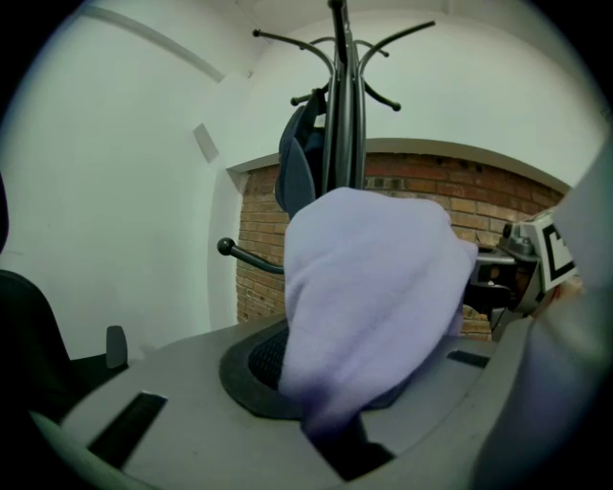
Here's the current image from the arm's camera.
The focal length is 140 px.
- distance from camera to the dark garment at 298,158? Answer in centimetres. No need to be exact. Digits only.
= 14
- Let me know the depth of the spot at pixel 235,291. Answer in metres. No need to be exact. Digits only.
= 0.88
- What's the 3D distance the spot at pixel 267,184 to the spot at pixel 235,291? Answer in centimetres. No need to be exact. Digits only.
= 72
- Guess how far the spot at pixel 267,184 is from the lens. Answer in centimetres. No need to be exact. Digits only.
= 77
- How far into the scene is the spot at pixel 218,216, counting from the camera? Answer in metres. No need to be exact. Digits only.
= 0.76
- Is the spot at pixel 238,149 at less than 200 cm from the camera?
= yes
